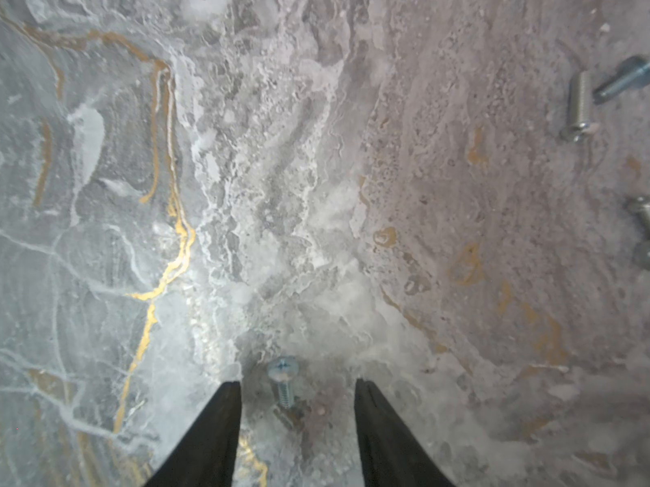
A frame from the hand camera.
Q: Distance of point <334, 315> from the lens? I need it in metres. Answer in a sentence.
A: Point <334, 315> sits 0.107 m from the camera.
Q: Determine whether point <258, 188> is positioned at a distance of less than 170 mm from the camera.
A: Yes
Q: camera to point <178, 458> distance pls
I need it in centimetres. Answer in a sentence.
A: The range from the camera to point <178, 458> is 5.9 cm.
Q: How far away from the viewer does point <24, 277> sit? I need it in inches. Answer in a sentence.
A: Seen from the camera, point <24, 277> lies at a depth of 3.7 in.
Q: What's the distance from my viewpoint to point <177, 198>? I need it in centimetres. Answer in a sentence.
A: The estimated depth of point <177, 198> from the camera is 9.9 cm.
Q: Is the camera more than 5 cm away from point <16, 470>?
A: Yes
